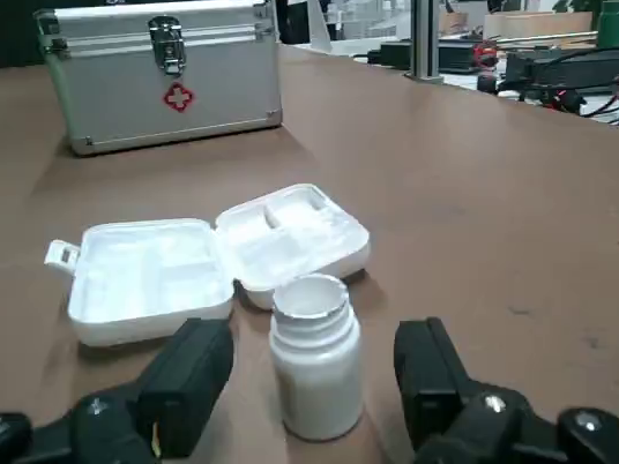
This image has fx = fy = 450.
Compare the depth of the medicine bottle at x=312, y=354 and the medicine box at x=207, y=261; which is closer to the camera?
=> the medicine bottle
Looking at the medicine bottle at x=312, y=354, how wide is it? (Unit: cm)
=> 3.0 cm
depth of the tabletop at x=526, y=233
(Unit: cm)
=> 29.7 cm
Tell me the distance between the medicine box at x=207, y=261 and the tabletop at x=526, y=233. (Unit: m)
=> 0.205 m
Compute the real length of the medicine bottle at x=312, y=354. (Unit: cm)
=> 6.0 cm
